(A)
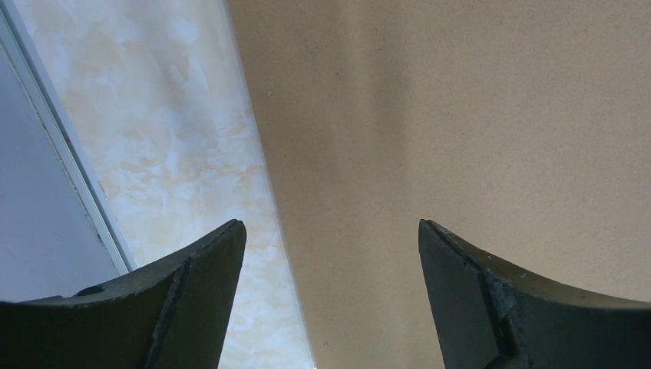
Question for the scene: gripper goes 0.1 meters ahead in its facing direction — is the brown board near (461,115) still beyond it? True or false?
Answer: false
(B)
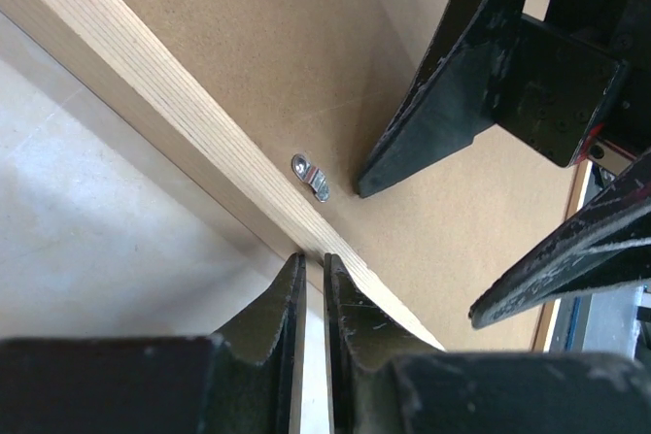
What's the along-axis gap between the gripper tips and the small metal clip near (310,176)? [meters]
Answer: about 0.029 meters
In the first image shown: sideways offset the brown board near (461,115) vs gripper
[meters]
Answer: right by 0.079 meters
